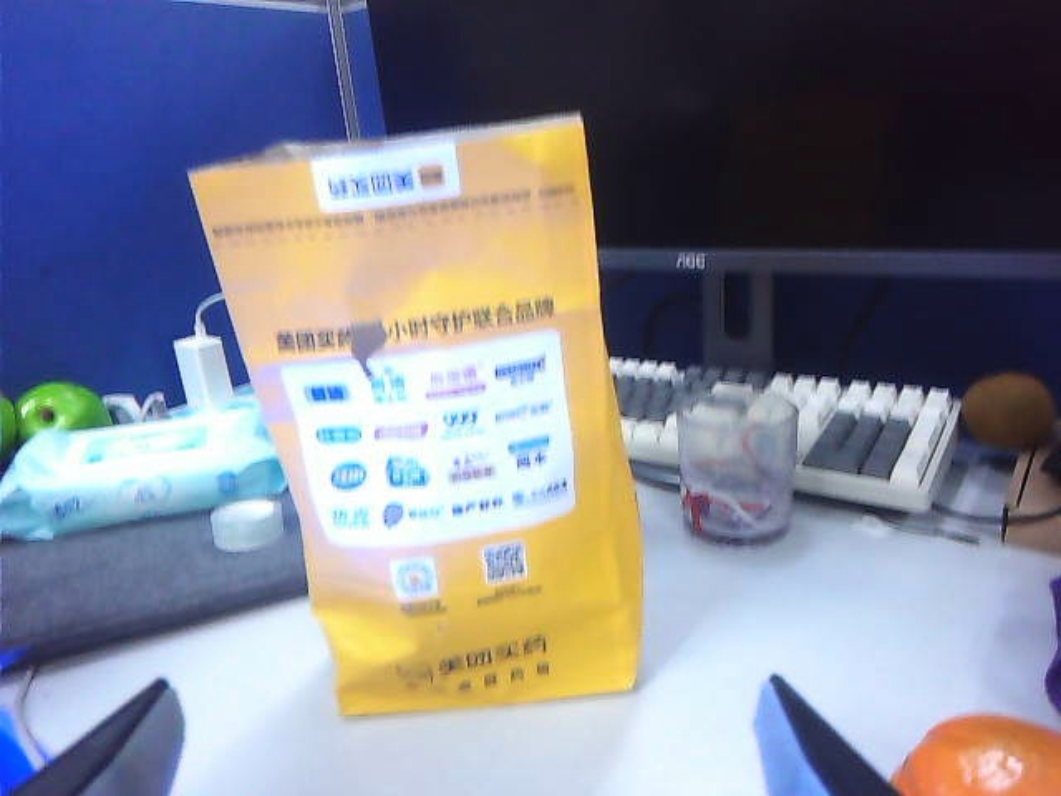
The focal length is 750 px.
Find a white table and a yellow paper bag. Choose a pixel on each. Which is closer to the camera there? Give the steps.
White table: pixel (780, 632), depth ~ 42.3 cm
Yellow paper bag: pixel (448, 415), depth ~ 31.0 cm
Compare the depths: 31.0 < 42.3
Answer: yellow paper bag
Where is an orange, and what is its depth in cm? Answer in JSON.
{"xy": [978, 755], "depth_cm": 24.4}
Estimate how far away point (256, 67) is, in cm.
84.3
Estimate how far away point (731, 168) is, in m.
0.55
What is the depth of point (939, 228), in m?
0.48
